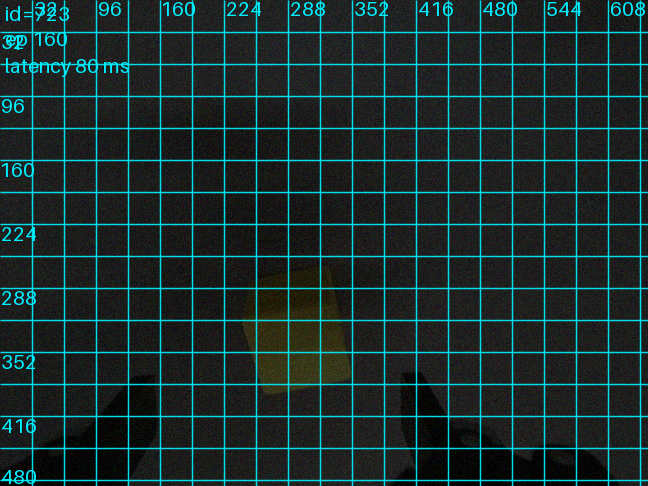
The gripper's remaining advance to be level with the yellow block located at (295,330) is 54mm.
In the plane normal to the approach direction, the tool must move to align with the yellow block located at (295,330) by 6mm to the right and 1mm up.
